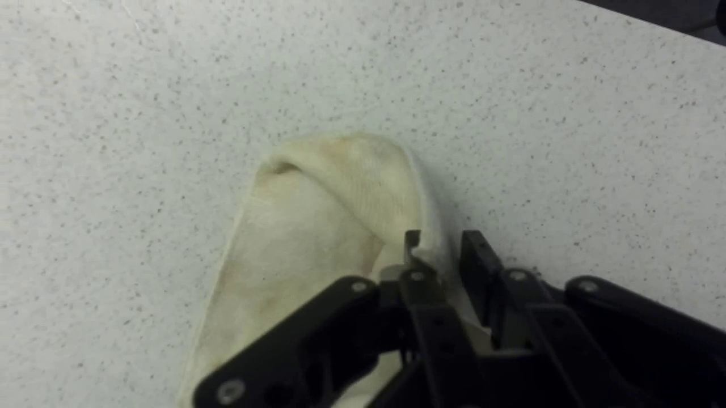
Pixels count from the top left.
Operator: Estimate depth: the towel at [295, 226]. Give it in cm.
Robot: 20.8 cm.
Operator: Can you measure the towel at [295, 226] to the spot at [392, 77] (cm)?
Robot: 8.8 cm.
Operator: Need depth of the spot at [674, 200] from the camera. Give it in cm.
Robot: 21.4 cm.
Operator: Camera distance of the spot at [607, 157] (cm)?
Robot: 21.0 cm.
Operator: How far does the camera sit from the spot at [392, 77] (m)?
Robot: 0.203 m.
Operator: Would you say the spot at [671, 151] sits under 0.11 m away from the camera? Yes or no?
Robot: No.
